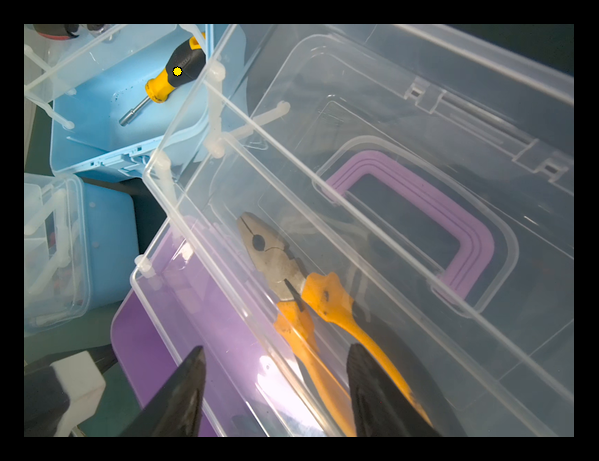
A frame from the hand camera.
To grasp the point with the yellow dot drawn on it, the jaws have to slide left.
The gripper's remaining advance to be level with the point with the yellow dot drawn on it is 271 millimeters.
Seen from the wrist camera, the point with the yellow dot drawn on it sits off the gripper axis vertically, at 122 millimeters up.
